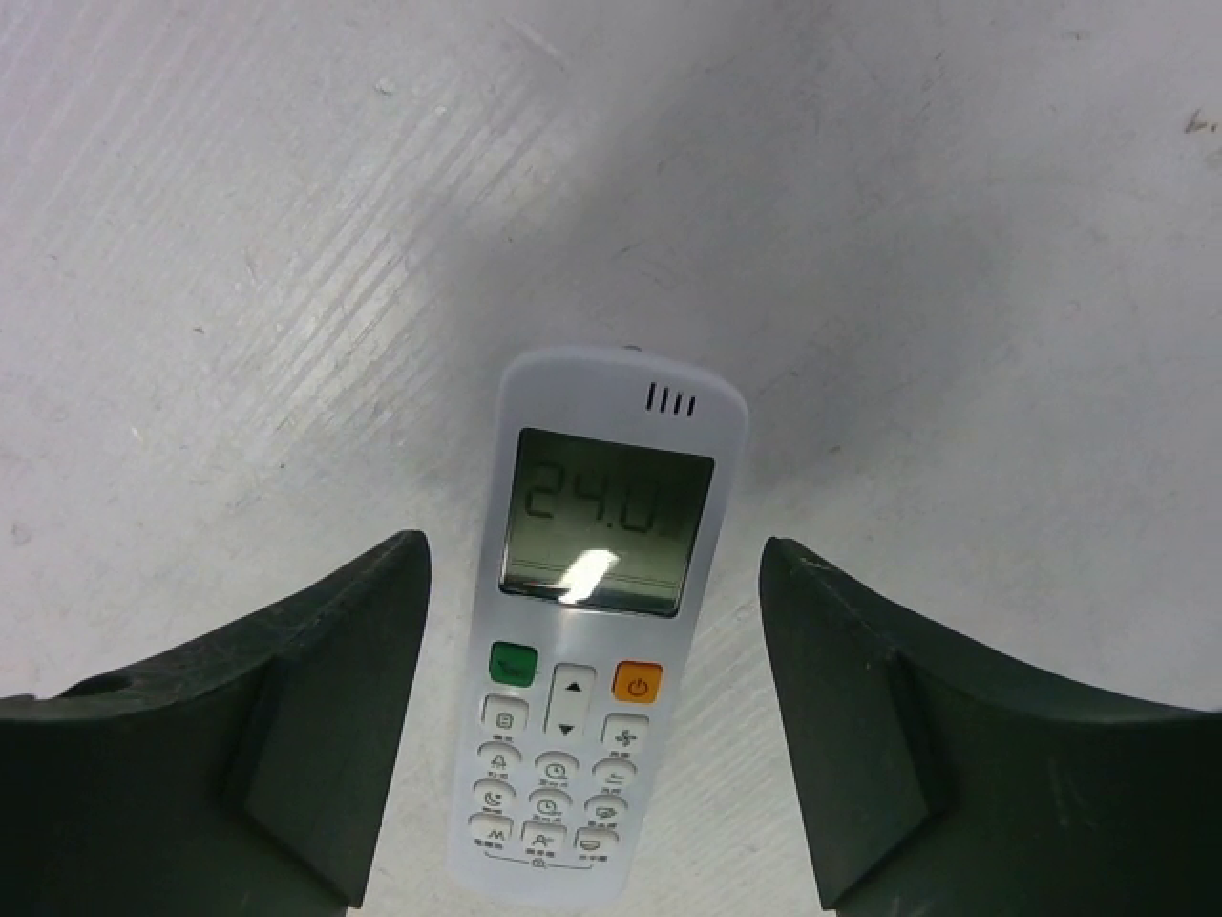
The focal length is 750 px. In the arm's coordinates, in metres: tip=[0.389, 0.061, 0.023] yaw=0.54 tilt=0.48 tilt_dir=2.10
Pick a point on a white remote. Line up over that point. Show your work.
White remote: pixel (621, 444)
Going straight down, the gripper lands at: (592, 550)
Offset right in the image ≈ 0.006 m
Offset up in the image ≈ 0.023 m
Image right, in the arm's axes = (cos(yaw), sin(yaw)) = (cos(0.54), sin(0.54)) = (0.858, 0.514)
Image up, in the arm's axes = (-sin(yaw), cos(yaw)) = (-0.514, 0.858)
Move = offset right × image right + offset up × image up = 0.006 × (0.858, 0.514) + 0.023 × (-0.514, 0.858) = (-0.007, 0.023) m
New position = tip + move = (0.389, 0.061) + (-0.007, 0.023) = (0.382, 0.084) m
Length of the move = √((-0.007)² + 0.023²) = 0.024 m
Lined up before the move (within 0.02 m)? 0.024 ≥ 0.02, so no
